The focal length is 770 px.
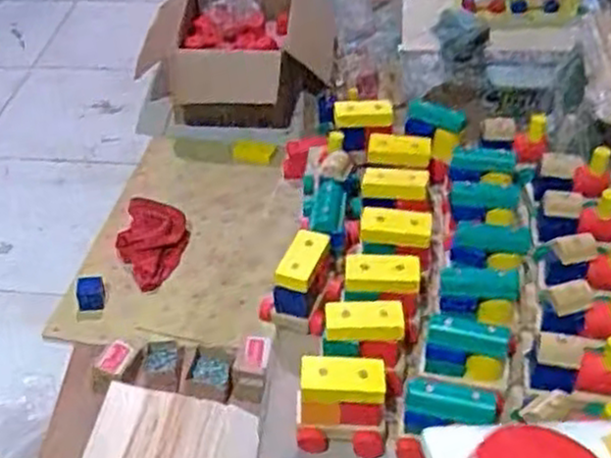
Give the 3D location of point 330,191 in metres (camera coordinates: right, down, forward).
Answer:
(0.030, -0.048, 1.019)

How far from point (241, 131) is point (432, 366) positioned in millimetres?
970

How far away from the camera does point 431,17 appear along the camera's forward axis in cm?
167.5

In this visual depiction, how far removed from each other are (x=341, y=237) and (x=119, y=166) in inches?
31.95

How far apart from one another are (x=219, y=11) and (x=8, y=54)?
699 mm

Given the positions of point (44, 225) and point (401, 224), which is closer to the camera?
point (401, 224)

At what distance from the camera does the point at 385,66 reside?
1773mm

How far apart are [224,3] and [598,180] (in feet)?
3.52

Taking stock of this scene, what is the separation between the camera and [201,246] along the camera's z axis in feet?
4.67

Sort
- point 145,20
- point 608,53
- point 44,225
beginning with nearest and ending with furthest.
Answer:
point 608,53 < point 44,225 < point 145,20

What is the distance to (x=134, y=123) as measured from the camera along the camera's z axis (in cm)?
179.5

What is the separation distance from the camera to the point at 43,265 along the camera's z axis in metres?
1.40

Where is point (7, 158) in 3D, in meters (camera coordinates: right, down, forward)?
(-0.667, -0.159, 1.674)

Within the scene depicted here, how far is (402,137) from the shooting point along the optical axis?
108.4 centimetres

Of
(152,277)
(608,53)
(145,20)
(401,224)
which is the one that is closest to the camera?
(401,224)

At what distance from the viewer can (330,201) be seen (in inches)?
39.17

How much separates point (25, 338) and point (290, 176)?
24.29 inches

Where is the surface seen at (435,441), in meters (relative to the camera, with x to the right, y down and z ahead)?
(0.076, 0.126, 0.459)

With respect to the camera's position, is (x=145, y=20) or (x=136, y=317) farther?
(x=145, y=20)

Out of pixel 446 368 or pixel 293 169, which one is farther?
pixel 293 169

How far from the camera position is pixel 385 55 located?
1768 millimetres

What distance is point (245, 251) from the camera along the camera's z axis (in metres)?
1.40

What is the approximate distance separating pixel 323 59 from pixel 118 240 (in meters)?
0.66
